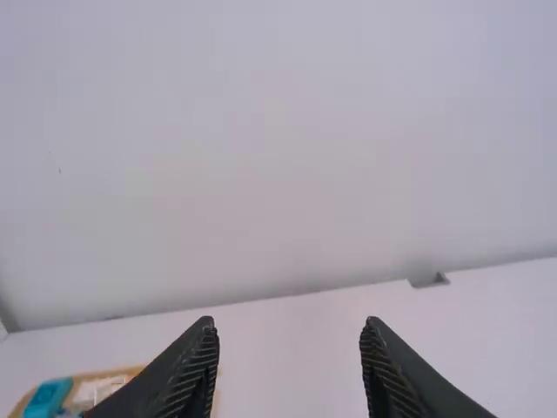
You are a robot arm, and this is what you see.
The estimated depth of point (x=403, y=16) from the camera is 18.2 in.
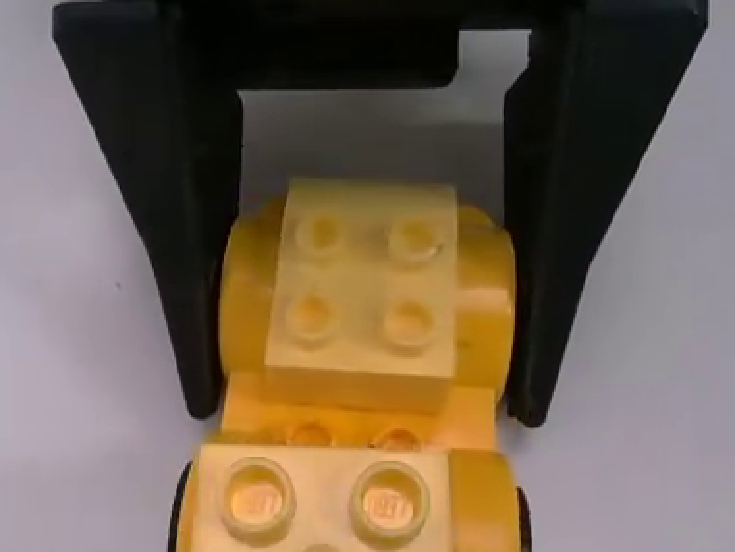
The estimated depth of point (x=330, y=551) from the camera is 3.4 in.
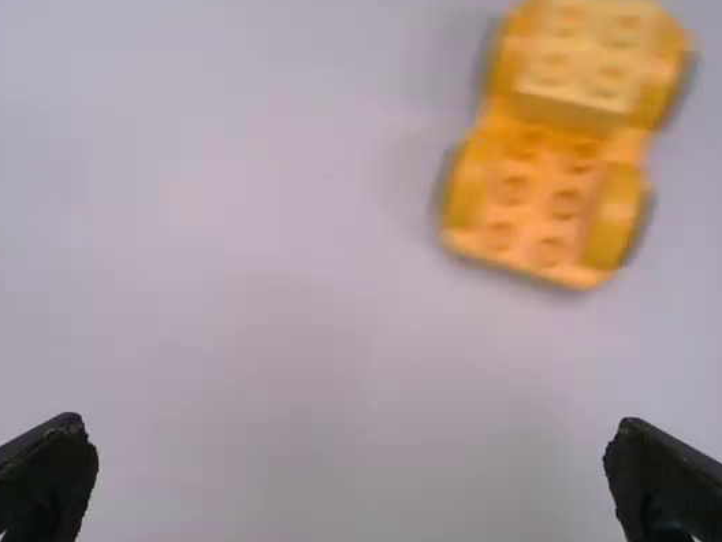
The estimated depth of point (x=6, y=62) from the camera is 10.3 in.
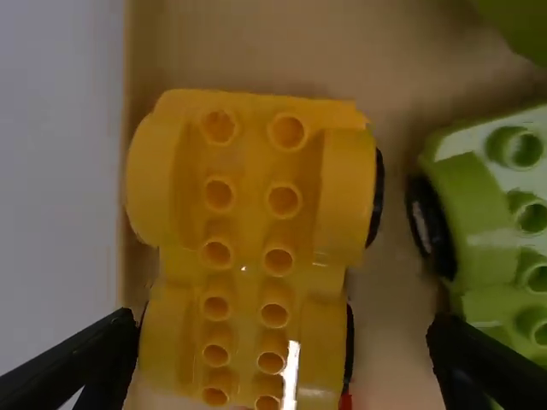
The estimated depth of point (x=479, y=184) from the camera is 3.0 in.
